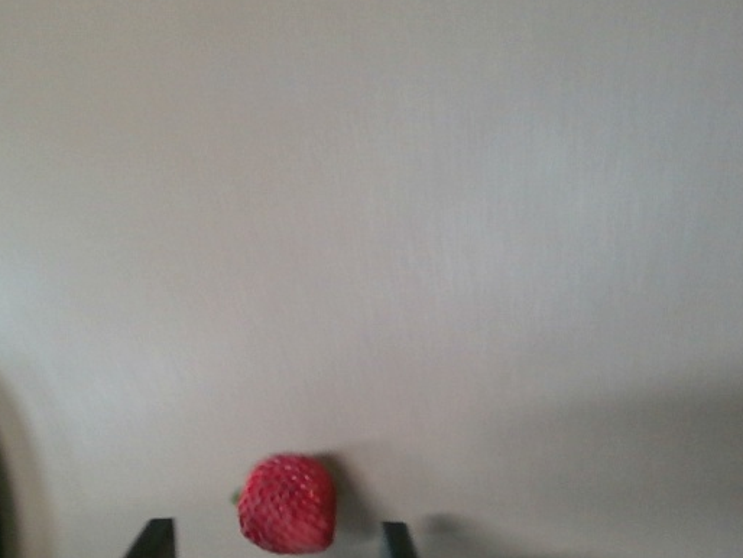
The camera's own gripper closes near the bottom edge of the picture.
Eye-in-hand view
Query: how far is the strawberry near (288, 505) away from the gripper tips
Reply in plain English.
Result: Straight-line range from the fingertips to the strawberry near (288, 505): 1.3 centimeters.
